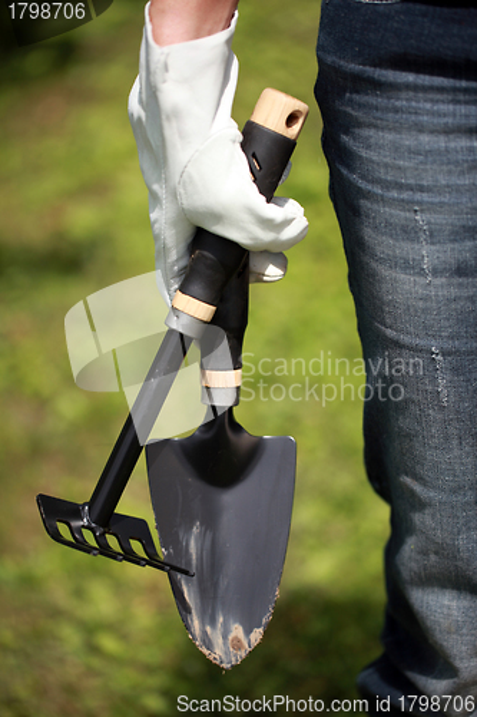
Estimate the camera's range to the black metal tines.
[a] 568 millimeters [b] 363 millimeters
Answer: [a]
How far apart are the black metal tines at column 102, row 537 and the surface at column 463, row 268 in real space, point to point?
[a] 28 millimeters [b] 57 millimeters [c] 240 millimeters [d] 117 millimeters
Answer: [c]
The wooden handle at column 280, row 112 — depth?
[a] 540 millimeters [b] 2319 millimeters [c] 1119 millimeters [d] 260 millimeters
Answer: [a]
How do the surface at column 169, row 476 and the surface at column 288, row 217 compare, which is closer to the camera?
[a] the surface at column 169, row 476 [b] the surface at column 288, row 217
Answer: [b]
the camera and the surface at column 463, row 268 more than 920 millimeters apart?
[a] Yes [b] No
Answer: [b]
